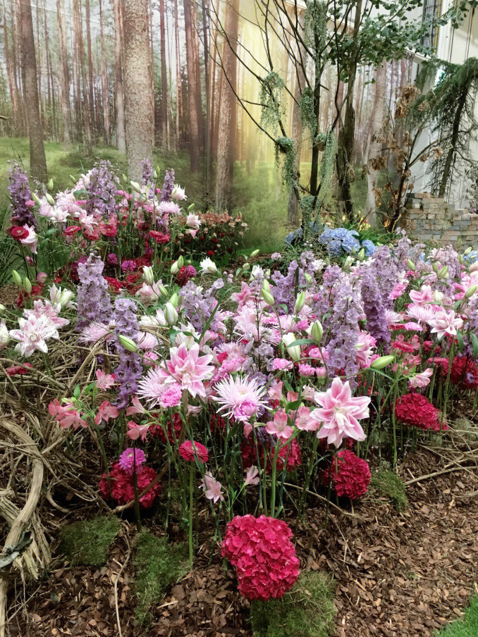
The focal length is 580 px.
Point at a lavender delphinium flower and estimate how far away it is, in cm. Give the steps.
Location: (125, 355)
Endpoints: (126, 299), (126, 405)
Apparent size = 405 - 299 = 106 px
Physical size ≈ 35.0 cm
Depth = focal length × physical size / apparent size = 580 × 35.0 / 106 = 191.5 cm
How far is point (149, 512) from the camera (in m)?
2.101
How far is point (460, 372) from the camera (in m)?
2.825
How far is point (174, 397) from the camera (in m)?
1.627
